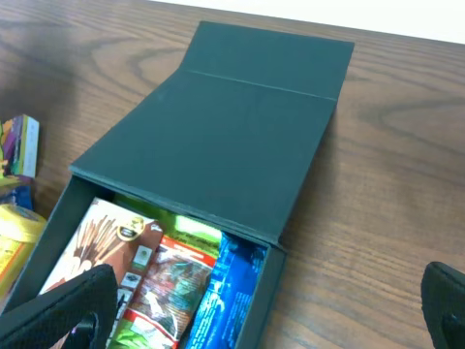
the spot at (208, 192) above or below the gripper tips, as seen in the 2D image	Above.
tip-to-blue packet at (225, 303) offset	Left 1.3 inches, down 5.3 inches, forward 4.7 inches.
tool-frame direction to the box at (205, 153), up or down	Down.
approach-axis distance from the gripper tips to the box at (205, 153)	7.8 inches.
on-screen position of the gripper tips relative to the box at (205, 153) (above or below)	Below.
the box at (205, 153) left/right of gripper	Left.
